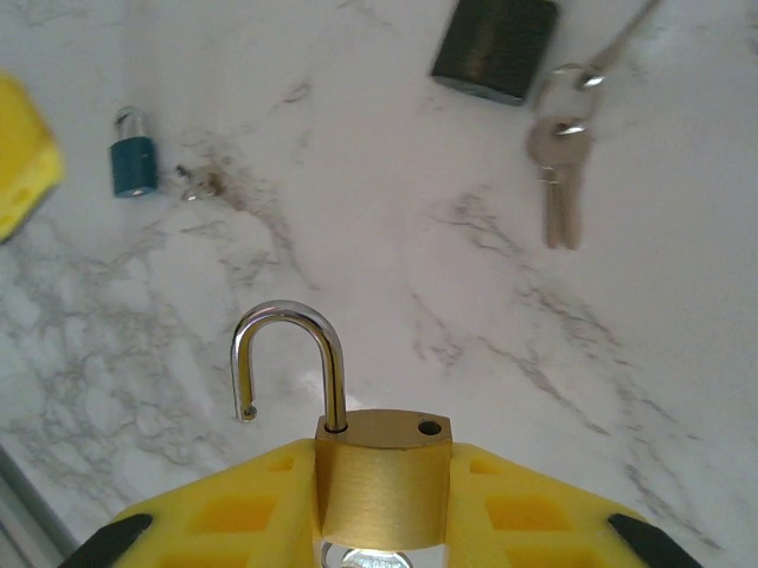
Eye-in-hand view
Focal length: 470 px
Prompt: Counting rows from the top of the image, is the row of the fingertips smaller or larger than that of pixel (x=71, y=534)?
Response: The row number is smaller for the fingertips.

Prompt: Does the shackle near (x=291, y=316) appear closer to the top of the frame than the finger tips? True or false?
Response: True.

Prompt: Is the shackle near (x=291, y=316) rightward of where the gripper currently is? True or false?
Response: false

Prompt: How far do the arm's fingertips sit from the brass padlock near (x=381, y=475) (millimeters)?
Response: About 13 millimeters from the brass padlock near (x=381, y=475).

